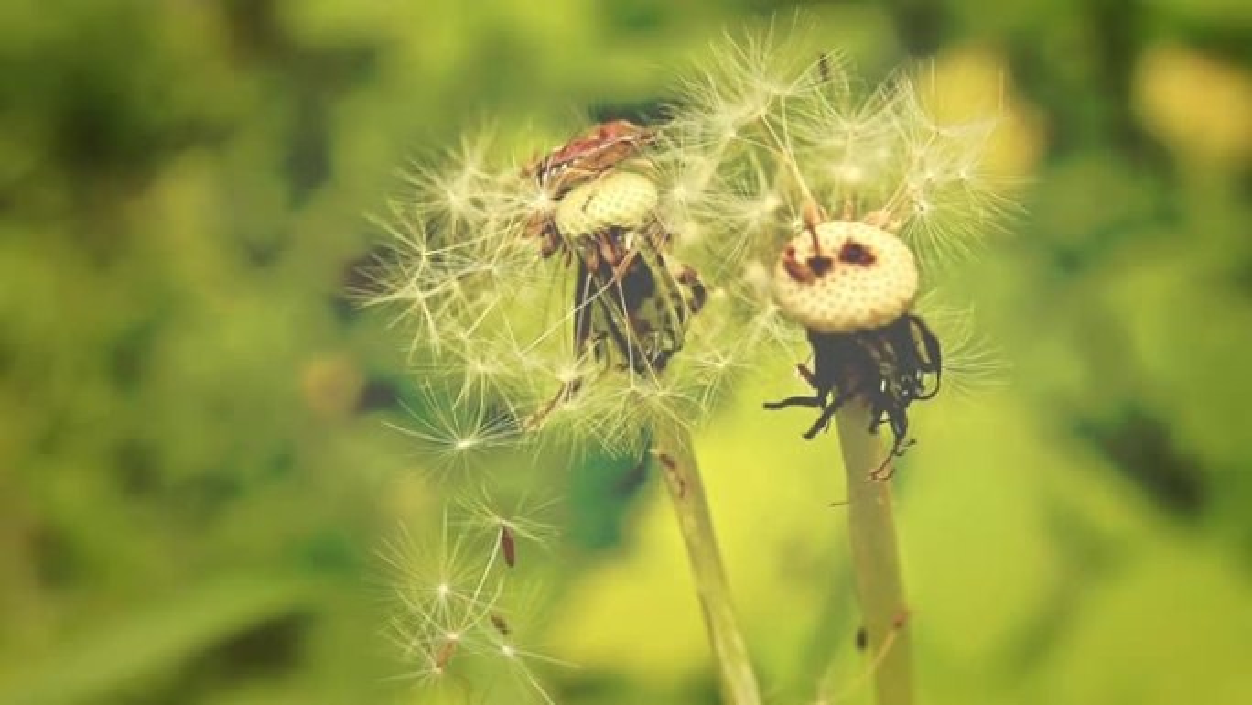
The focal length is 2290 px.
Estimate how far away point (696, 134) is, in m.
0.180
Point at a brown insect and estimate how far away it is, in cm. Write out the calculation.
Pixel: (581, 169)
Edges: (528, 231), (628, 121)
Size in the image = √((628 − 528)² + (231 − 121)²) = 149 px
True size ≈ 1.2 cm
Depth = focal length × true size / size in the image = 2290 × 1.2 / 149 = 18.4 cm
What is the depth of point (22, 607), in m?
0.221
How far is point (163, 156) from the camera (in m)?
0.232
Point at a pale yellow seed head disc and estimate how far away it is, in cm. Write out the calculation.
Pixel: (844, 279)
Edges: (773, 286), (916, 271)
Size in the image = √((916 − 773)² + (286 − 271)²) = 144 px
True size ≈ 1.0 cm
Depth = focal length × true size / size in the image = 2290 × 1.0 / 144 = 15.9 cm
